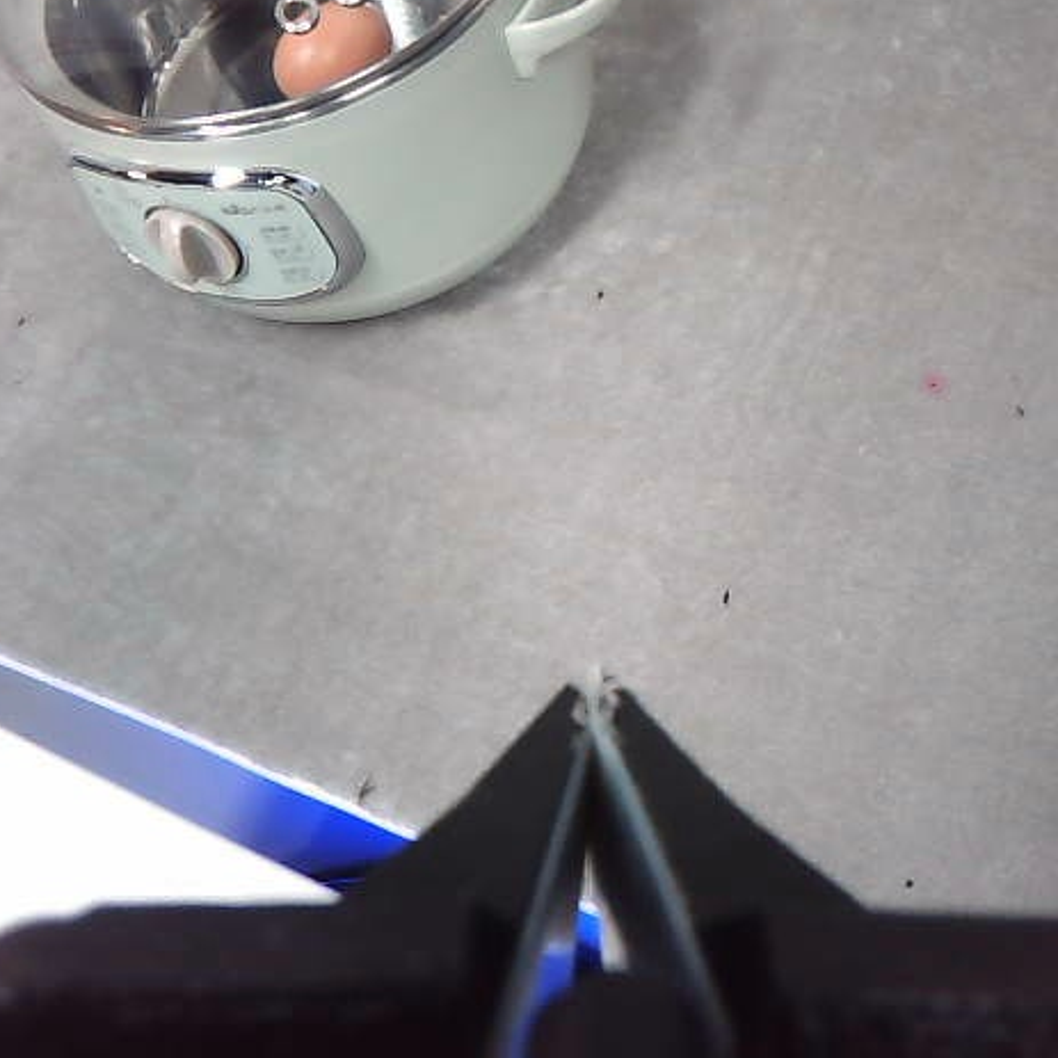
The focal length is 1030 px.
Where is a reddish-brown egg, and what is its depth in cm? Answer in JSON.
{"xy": [327, 53], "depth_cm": 46.4}
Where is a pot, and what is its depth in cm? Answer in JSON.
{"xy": [311, 181], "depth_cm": 39.8}
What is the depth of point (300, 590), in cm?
44.2
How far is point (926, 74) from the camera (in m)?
0.516
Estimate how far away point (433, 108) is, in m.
0.396
